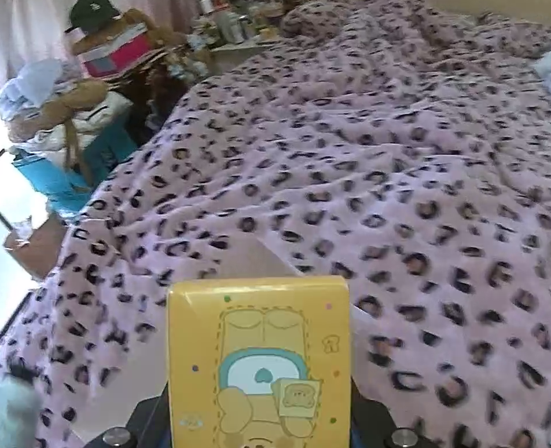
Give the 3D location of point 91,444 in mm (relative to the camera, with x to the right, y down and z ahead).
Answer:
(-44, 51, 64)

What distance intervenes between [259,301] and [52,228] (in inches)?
50.25

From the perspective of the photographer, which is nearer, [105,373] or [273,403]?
[273,403]

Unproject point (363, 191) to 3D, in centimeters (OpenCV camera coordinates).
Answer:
(14.3, -5.5, 56.9)

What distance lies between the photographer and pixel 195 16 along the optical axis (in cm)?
162.5

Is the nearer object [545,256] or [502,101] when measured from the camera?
[545,256]

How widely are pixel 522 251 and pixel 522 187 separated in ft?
0.509

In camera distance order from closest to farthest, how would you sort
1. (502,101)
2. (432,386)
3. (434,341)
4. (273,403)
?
(273,403), (432,386), (434,341), (502,101)

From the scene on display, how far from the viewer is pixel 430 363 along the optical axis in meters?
0.346

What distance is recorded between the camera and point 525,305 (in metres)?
0.363

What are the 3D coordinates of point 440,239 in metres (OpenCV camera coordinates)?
(0.230, 0.015, 0.460)

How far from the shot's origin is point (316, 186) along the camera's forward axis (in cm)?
59.1

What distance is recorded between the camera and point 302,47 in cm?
113.1

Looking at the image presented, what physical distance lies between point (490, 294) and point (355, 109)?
524mm

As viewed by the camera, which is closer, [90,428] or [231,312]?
[231,312]

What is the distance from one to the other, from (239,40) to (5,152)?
119.2 centimetres

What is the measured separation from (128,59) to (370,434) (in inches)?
57.68

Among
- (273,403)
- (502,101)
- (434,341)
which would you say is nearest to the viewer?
(273,403)

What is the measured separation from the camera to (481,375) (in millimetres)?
322

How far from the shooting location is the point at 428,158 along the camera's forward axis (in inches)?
23.39

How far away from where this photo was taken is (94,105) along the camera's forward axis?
99.2cm

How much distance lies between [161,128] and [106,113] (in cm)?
41.8

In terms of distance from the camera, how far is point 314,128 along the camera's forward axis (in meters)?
0.740
